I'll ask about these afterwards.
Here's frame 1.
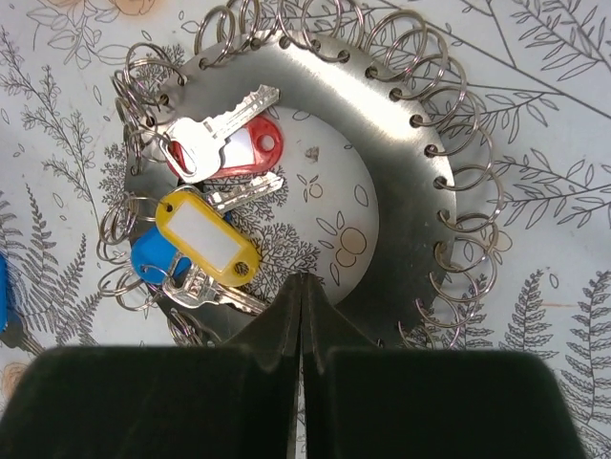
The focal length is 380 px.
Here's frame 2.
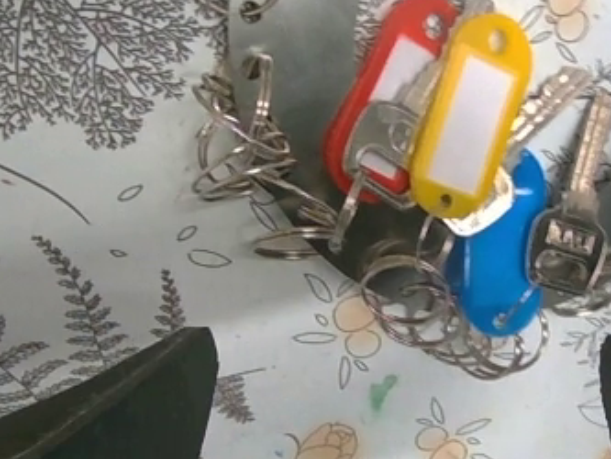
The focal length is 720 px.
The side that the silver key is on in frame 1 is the left.
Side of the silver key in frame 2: right.
